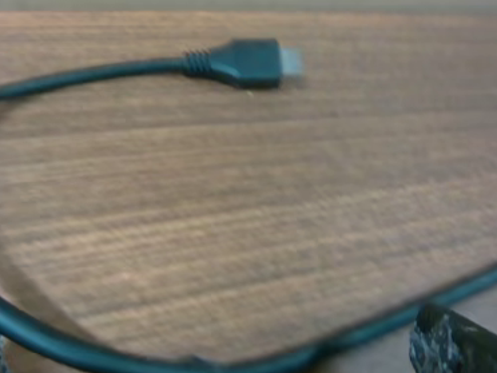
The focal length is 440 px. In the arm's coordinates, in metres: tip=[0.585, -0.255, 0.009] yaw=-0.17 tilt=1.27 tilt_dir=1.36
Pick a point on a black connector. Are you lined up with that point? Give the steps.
Black connector: pixel (247, 64)
Spot straight below the gripper: (197, 355)
Error right in the picture ≈ 0.017 m
Error up in the picture ≈ 0.122 m
Picture right, in the arm's axes = (cos(yaw), sin(yaw)) = (cos(-0.17), sin(-0.17)) = (0.986, -0.169)
Picture up, in the arm's axes = (-sin(yaw), cos(yaw)) = (0.169, 0.986)
Move = error right × picture right + error up × picture up = 0.017 × (0.986, -0.169) + 0.122 × (0.169, 0.986) = (0.037, 0.117) m
New position = tip + move = (0.585, -0.255) + (0.037, 0.117) = (0.622, -0.138) m
Distance to move = √(0.037² + 0.117²) = 0.123 m
Lined up (within 0.02 m)? 0.123 ≥ 0.02, so no
